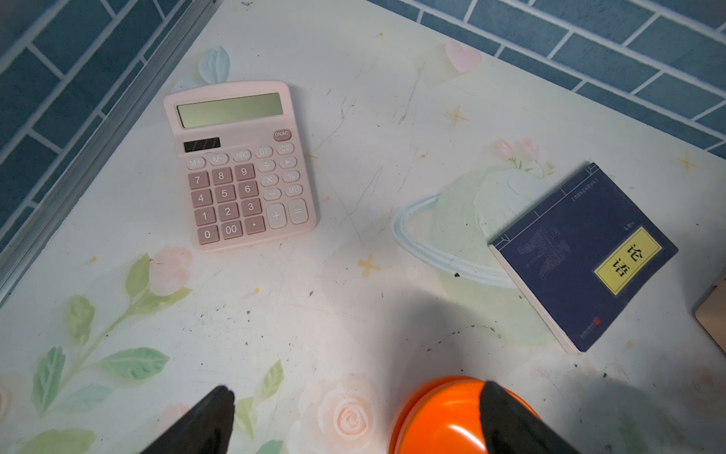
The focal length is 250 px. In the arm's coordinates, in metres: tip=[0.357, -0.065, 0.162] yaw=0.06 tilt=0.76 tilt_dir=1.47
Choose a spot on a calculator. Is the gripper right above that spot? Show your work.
Calculator: at (245, 182)
Where the gripper would land: (333, 341)
Error right in the image ≈ -0.088 m
Error up in the image ≈ 0.139 m
Image right, in the arm's axes = (cos(yaw), sin(yaw)) = (cos(0.06), sin(0.06)) = (0.998, 0.060)
Image up, in the arm's axes = (-sin(yaw), cos(yaw)) = (-0.060, 0.998)
Move = error right · image right + error up · image up = -0.088 · (0.998, 0.060) + 0.139 · (-0.060, 0.998) = (-0.096, 0.133) m
Target = tip + move = (0.357, -0.065) + (-0.096, 0.133) = (0.261, 0.068) m
Distance to move = √((-0.096)² + 0.133²) = 0.164 m
Lined up (within 0.02 m)? 0.164 ≥ 0.02, so no
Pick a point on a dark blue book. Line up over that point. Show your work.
Dark blue book: at (580, 252)
Where the gripper would land: (333, 341)
Error right in the image ≈ 0.270 m
Error up in the image ≈ 0.082 m
Image right, in the arm's axes = (cos(yaw), sin(yaw)) = (cos(0.06), sin(0.06)) = (0.998, 0.060)
Image up, in the arm's axes = (-sin(yaw), cos(yaw)) = (-0.060, 0.998)
Move = error right · image right + error up · image up = 0.270 · (0.998, 0.060) + 0.082 · (-0.060, 0.998) = (0.265, 0.098) m
Target = tip + move = (0.357, -0.065) + (0.265, 0.098) = (0.622, 0.033) m
Distance to move = √(0.265² + 0.098²) = 0.283 m
Lined up to begin with (within 0.02 m)? 0.283 ≥ 0.02, so no
